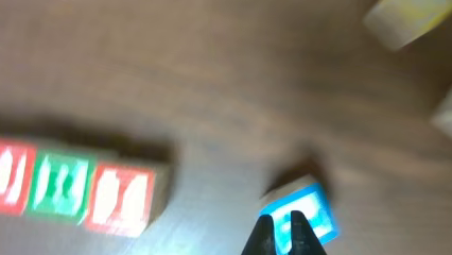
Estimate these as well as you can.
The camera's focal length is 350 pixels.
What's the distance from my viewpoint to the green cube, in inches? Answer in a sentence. The depth is 6.7 inches.
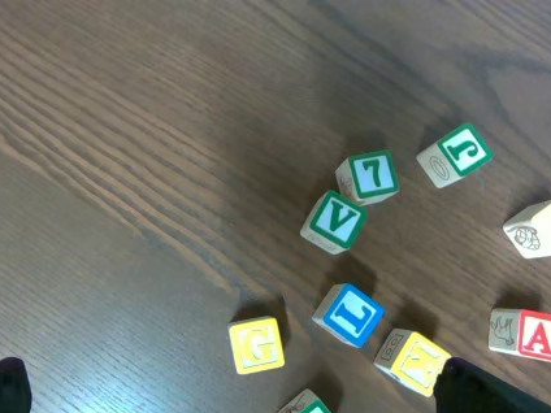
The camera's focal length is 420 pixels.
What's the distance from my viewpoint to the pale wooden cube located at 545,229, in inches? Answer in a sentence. The depth is 11.0 inches.
